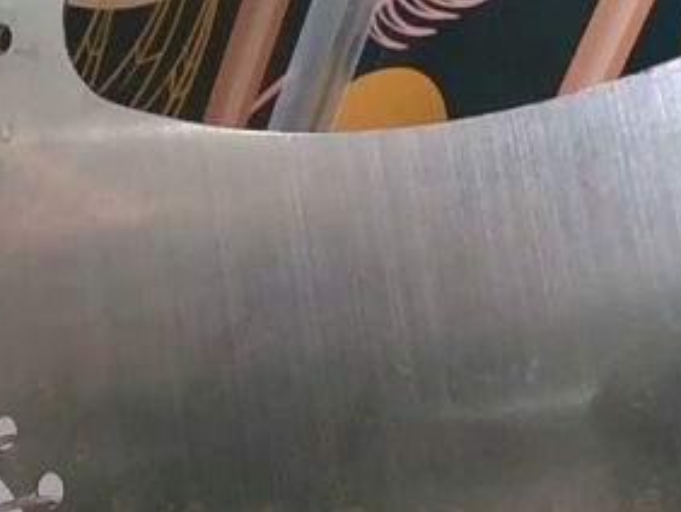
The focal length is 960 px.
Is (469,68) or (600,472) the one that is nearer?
(600,472)

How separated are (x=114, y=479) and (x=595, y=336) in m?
0.055

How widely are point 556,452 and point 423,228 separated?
2.6 cm

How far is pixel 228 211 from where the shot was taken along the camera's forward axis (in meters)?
0.104

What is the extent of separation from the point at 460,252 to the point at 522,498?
0.025m

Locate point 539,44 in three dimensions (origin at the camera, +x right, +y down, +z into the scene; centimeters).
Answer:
(14.6, -15.2, 73.4)

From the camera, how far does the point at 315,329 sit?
10.0cm

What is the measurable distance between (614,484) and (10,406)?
6.8cm

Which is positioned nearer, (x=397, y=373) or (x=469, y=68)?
(x=397, y=373)

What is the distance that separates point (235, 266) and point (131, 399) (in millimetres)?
19

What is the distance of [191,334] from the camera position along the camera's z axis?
0.342 ft

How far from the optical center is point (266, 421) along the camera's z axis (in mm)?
101

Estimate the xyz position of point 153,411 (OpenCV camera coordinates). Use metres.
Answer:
(-0.021, 0.017, 0.105)

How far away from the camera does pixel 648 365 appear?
0.090 metres

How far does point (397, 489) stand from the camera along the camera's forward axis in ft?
0.319

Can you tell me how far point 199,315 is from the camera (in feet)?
0.342

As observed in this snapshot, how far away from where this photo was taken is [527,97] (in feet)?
2.414

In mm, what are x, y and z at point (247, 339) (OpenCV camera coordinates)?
(-10, 9, 102)

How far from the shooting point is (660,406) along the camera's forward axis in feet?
0.293
